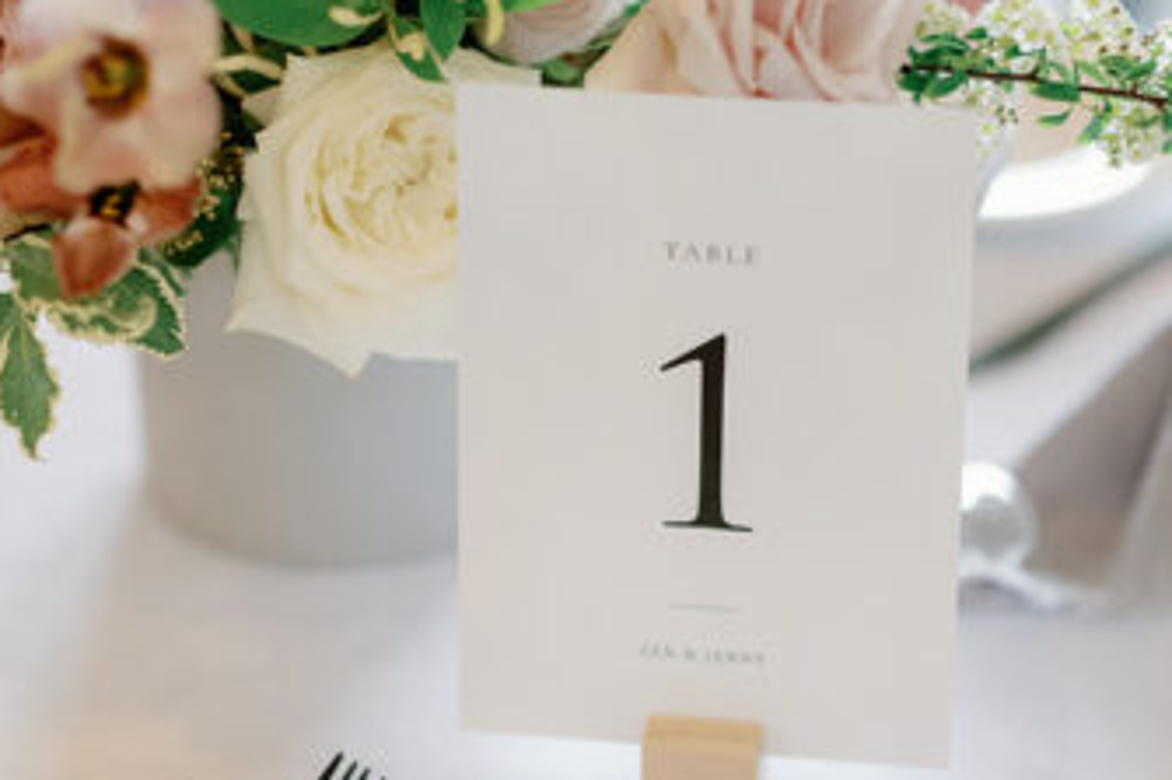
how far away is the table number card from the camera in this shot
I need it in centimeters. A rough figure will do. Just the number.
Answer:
81
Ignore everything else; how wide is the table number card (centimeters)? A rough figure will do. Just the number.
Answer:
12
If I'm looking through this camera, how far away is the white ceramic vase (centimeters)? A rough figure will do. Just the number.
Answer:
93
